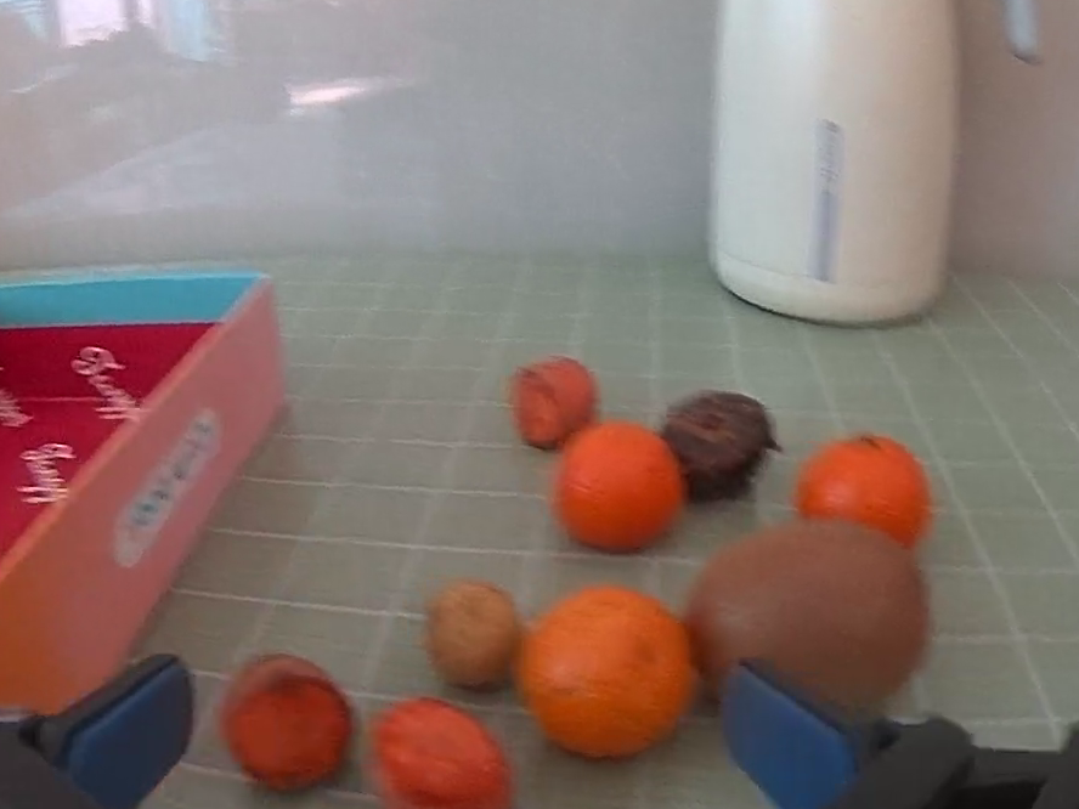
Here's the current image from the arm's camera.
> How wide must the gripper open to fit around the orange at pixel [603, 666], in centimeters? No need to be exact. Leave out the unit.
4
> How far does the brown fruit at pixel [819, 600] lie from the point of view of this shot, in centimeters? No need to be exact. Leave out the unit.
19
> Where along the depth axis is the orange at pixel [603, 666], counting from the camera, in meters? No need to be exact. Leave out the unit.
0.19
